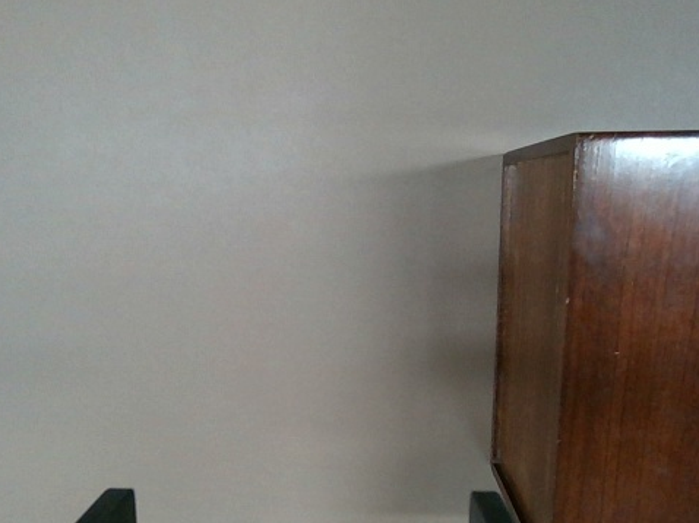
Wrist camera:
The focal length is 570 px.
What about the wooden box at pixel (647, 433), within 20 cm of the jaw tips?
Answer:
no
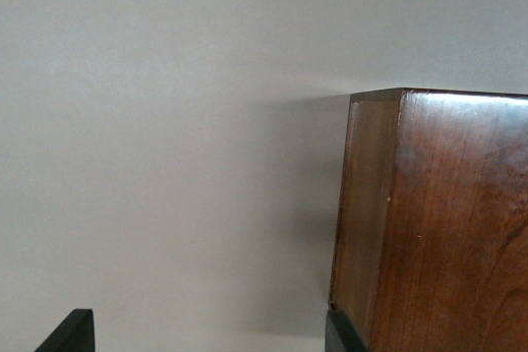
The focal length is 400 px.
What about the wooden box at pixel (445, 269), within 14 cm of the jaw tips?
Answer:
no
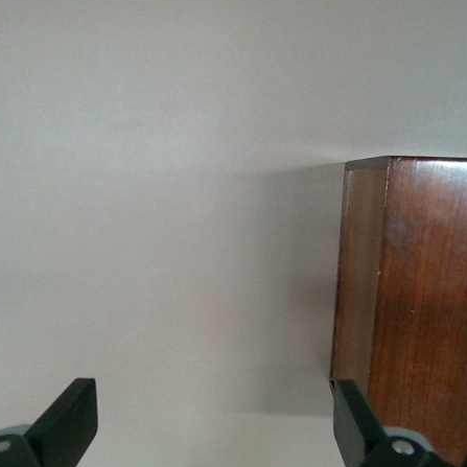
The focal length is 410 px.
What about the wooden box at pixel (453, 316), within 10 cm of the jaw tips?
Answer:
no
